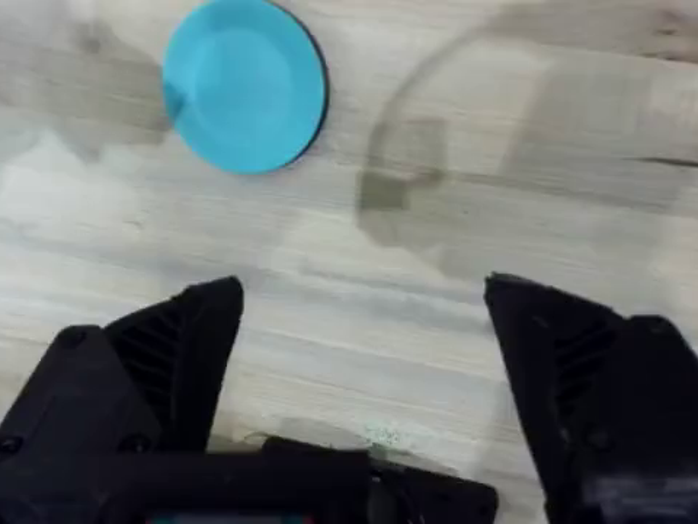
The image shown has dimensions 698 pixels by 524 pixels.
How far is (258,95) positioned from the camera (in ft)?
1.185

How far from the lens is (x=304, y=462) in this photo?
0.104m

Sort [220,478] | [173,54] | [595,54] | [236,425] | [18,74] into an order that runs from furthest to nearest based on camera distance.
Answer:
[236,425] → [18,74] → [173,54] → [595,54] → [220,478]

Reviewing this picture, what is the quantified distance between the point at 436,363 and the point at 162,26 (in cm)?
31.1

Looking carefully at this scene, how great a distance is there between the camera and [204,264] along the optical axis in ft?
1.375

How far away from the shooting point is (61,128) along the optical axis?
40.5cm

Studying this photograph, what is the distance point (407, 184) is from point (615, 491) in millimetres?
282

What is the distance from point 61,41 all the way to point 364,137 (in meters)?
0.228

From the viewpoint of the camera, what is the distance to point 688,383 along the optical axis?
123mm

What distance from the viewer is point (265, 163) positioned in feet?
1.225

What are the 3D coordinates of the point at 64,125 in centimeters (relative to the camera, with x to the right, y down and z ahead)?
(-21.4, -10.3, 40.4)

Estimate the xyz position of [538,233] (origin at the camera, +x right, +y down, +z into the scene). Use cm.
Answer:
(12.9, -1.9, 36.0)

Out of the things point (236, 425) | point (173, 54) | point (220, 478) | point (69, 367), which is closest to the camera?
point (220, 478)

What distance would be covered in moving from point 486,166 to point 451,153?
2.5 centimetres

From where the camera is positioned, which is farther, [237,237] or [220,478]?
[237,237]

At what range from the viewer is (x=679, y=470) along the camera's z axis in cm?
10.3

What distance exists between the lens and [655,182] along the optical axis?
1.098 feet

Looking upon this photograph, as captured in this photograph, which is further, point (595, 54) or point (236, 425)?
point (236, 425)

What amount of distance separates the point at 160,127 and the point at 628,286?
1.144 ft

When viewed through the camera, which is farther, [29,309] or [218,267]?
[29,309]

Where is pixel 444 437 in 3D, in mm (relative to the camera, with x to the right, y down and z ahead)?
(77, 141, 428)

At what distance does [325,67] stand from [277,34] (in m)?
0.037

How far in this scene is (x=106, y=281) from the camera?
0.442 meters
